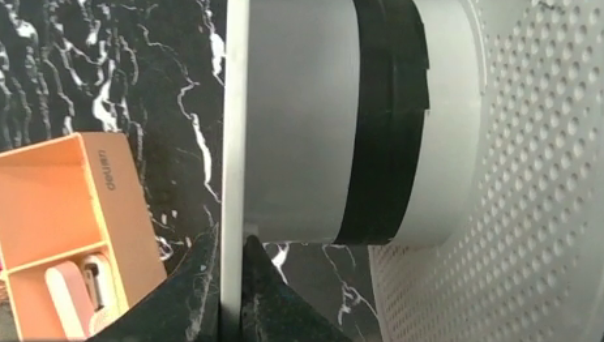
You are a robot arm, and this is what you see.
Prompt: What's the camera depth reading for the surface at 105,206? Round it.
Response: 39 cm

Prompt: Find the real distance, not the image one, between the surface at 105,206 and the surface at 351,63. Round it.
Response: 29 cm

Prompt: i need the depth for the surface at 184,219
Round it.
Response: 40 cm

